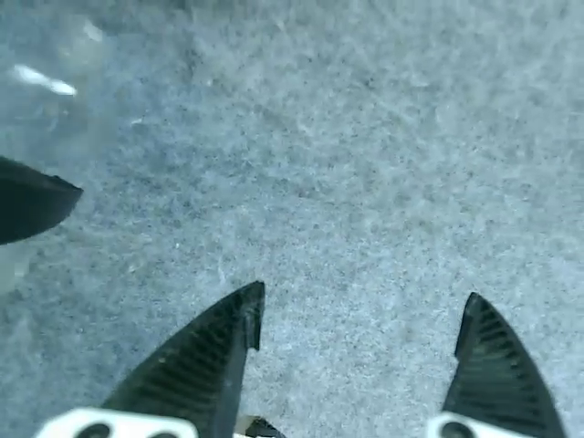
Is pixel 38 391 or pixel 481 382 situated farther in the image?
pixel 38 391

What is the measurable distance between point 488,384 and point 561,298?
0.487 feet

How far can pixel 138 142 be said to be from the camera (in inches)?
7.03

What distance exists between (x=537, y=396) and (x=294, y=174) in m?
0.13

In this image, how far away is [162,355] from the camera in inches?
3.64

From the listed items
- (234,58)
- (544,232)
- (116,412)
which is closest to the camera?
(116,412)

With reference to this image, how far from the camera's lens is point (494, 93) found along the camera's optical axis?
0.19 metres

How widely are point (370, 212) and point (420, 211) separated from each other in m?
0.02

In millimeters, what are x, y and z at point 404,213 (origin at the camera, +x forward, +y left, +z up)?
(192, -48, 3)

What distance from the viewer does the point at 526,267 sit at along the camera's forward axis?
20.1 cm

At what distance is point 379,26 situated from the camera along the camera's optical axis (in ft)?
0.59

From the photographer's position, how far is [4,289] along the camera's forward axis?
18.2cm

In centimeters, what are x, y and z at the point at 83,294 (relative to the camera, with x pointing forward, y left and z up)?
(18.5, 9.8, -3.3)

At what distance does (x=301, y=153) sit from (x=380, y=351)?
0.337ft

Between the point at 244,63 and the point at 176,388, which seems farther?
the point at 244,63

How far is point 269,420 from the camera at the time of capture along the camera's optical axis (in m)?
0.20

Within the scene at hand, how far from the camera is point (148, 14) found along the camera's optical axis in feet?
0.57

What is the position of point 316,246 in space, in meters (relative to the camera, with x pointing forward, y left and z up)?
(0.191, -0.006, -0.013)

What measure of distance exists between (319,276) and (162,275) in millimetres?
72

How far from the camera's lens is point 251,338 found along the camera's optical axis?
11.2cm

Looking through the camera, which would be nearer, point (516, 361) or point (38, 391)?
point (516, 361)

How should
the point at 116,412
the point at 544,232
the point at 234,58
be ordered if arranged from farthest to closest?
the point at 544,232, the point at 234,58, the point at 116,412

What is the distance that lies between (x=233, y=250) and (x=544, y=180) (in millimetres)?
150
